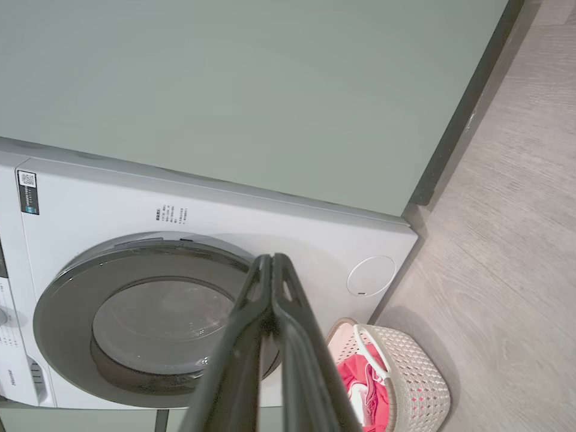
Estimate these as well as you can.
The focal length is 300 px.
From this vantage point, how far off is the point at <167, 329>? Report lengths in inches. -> 24.5 inches.
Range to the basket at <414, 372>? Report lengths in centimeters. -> 50.0 centimeters.
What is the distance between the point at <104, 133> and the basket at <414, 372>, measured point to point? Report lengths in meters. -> 0.630 meters.
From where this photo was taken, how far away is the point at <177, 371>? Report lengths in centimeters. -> 66.5 centimeters.
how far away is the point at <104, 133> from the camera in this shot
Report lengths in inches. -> 16.3 inches.
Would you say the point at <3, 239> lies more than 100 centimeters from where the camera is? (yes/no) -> No.
